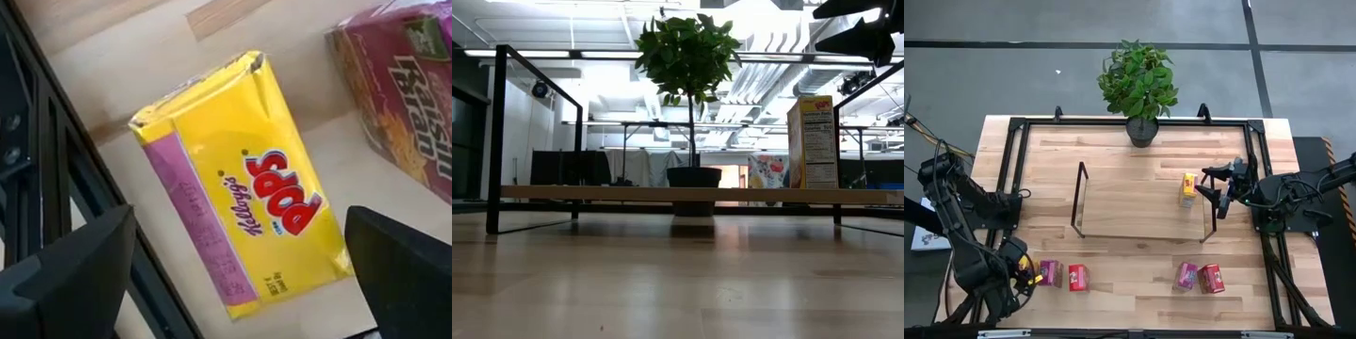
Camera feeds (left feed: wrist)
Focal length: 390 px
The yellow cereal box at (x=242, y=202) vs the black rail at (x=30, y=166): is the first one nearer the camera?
yep

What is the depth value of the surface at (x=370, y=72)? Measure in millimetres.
164 mm

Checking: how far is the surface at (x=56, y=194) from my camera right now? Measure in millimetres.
184 mm

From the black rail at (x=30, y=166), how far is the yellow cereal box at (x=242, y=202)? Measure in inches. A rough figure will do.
5 in

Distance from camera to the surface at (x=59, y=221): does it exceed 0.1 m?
yep

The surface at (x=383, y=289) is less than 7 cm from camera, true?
nope

